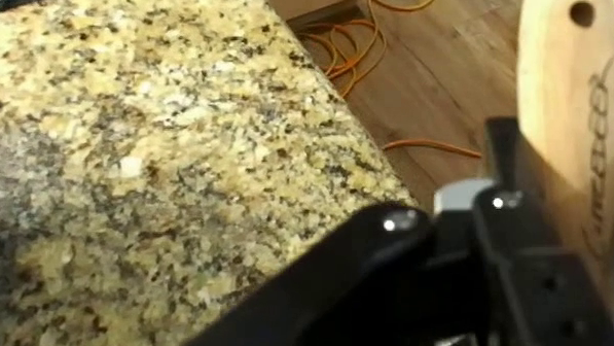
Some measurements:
[request] What's the camera depth reading for point (233,125)? Answer in a sentence.
[reply] Its depth is about 47.6 cm.
[request] Is point (355,278) nearer to the camera than point (191,125), or the other way round? Answer in a sentence.
[reply] Point (355,278) is closer.
[request] what depth is point (123,319) at
Tell me briefly.
[reply] About 40.1 cm.
